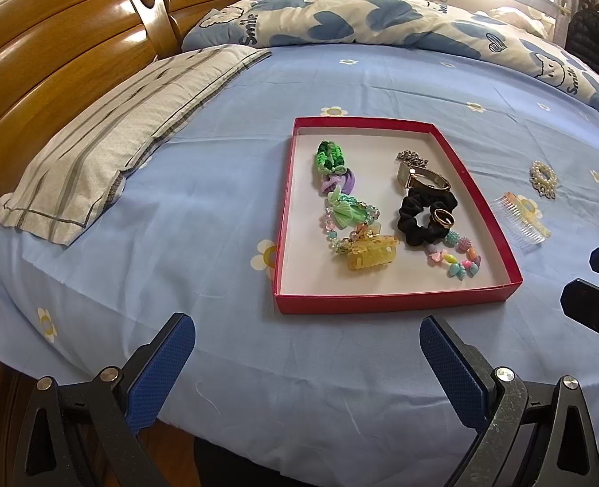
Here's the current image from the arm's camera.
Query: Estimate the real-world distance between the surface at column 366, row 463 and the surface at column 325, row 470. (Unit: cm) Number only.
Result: 2.8
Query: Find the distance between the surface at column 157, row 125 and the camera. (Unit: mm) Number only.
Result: 409
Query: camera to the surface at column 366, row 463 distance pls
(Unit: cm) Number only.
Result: 13.8
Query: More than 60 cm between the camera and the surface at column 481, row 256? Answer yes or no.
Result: no
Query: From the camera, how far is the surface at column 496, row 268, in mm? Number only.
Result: 212
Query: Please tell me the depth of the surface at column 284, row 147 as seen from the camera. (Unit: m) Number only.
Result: 0.360
